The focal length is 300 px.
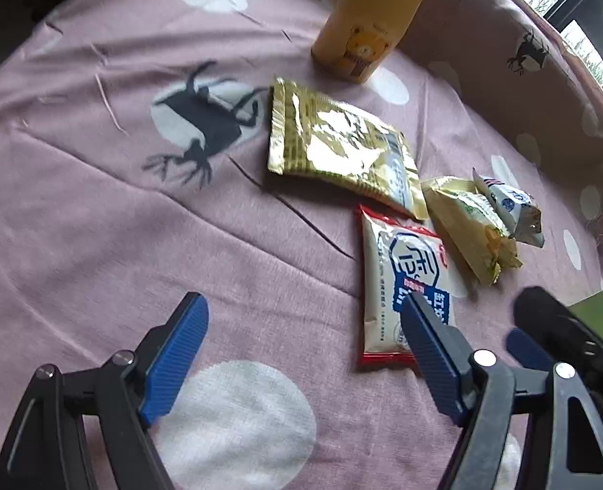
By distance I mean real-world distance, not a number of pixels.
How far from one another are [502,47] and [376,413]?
0.509 m

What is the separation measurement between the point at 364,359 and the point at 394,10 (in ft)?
0.829

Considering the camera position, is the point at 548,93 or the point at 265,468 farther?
the point at 548,93

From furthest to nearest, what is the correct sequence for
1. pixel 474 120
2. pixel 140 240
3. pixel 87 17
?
pixel 474 120, pixel 87 17, pixel 140 240

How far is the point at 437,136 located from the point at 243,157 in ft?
0.670

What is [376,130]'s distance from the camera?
21.7 cm

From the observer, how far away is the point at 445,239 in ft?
0.684

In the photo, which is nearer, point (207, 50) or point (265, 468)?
point (265, 468)

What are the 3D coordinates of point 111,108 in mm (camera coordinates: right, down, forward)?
(-111, -75, 136)

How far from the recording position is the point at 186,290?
0.125 metres

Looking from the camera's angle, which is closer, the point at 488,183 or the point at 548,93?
the point at 488,183

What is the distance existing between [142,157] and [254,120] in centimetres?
7.5

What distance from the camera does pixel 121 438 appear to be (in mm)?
47

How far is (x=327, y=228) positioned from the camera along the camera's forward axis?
0.556ft

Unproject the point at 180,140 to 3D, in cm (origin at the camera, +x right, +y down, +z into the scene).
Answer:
(-6.7, -5.6, 15.0)

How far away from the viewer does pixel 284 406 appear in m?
0.121

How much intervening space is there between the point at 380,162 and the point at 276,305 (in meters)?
0.123

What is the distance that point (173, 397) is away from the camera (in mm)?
79

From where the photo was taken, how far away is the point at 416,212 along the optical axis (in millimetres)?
205

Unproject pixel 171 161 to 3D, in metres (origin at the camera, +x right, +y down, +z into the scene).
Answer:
(-0.069, -0.043, 0.144)

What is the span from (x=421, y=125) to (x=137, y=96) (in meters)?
0.246

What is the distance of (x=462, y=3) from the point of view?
0.962 feet

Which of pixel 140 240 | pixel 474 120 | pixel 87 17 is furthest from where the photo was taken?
pixel 474 120
